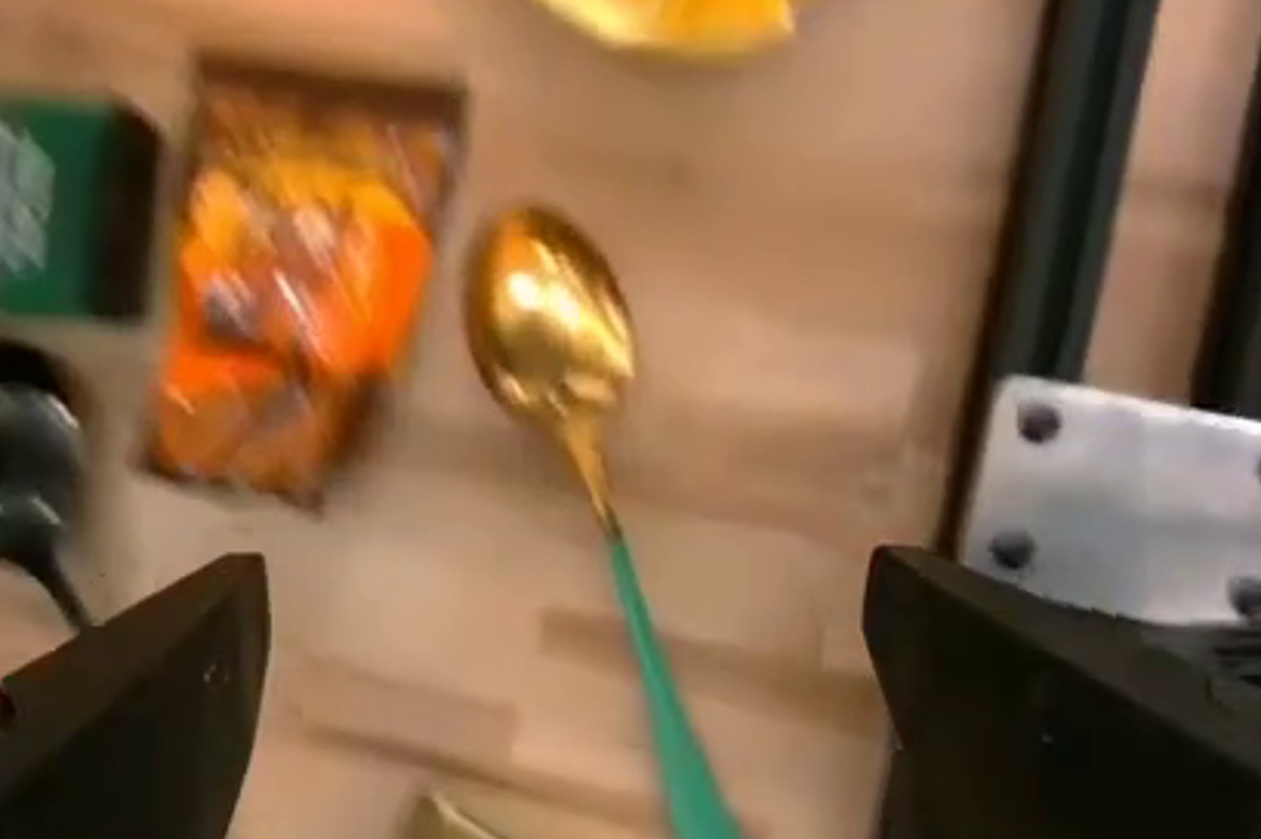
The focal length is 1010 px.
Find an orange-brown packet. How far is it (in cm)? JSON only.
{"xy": [285, 276], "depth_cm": 26.1}
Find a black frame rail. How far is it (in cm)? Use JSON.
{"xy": [1086, 137], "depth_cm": 24.2}
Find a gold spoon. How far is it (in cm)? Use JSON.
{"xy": [562, 350], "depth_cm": 25.8}
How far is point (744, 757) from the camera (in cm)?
26.8
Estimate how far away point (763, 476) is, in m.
0.268
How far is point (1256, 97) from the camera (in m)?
0.248
